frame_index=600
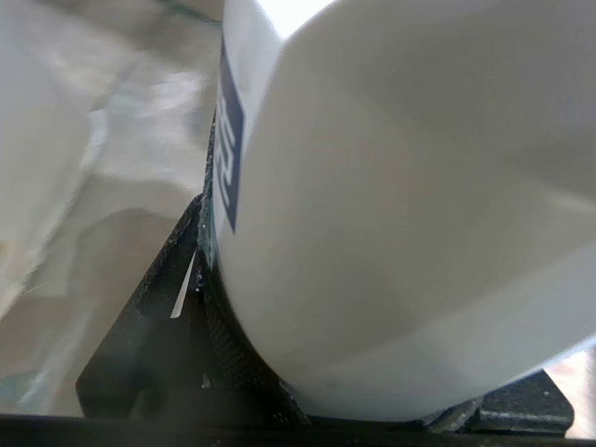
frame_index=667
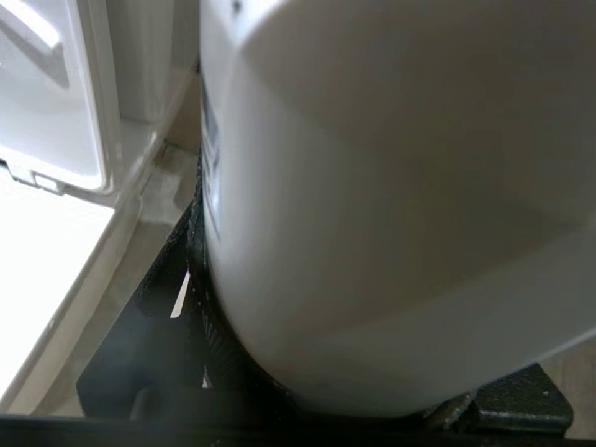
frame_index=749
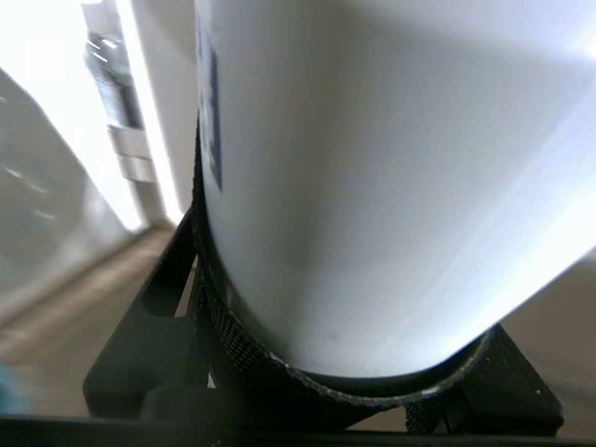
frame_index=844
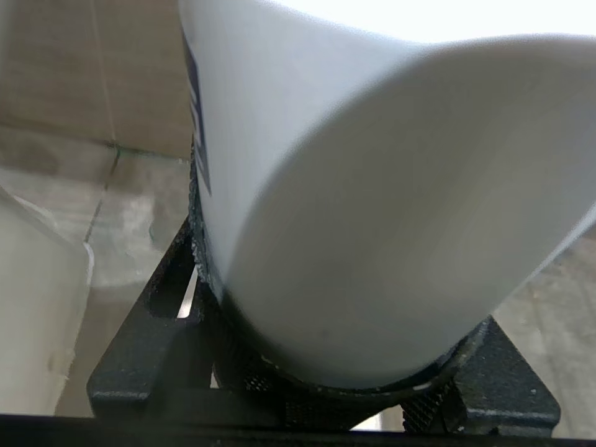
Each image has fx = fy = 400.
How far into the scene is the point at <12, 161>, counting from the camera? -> 46.4 cm
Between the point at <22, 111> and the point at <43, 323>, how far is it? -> 29.5 cm
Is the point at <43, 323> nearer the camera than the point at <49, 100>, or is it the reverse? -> the point at <43, 323>
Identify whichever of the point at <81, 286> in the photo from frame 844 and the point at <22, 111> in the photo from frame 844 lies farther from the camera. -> the point at <22, 111> in the photo from frame 844
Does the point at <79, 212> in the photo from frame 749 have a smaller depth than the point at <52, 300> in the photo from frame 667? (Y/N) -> Y
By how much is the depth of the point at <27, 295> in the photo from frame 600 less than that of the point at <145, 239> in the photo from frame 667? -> 55.6 cm
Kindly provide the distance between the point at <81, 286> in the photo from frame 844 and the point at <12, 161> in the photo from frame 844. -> 20.0 cm
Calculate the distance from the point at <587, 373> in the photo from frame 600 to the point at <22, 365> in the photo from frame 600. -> 38.1 cm
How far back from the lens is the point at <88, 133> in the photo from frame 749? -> 27.9 cm
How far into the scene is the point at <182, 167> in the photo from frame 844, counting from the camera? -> 53.8 cm
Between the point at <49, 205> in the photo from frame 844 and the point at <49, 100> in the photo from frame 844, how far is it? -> 12.8 cm
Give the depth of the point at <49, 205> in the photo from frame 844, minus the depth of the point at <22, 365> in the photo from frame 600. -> 22.4 cm
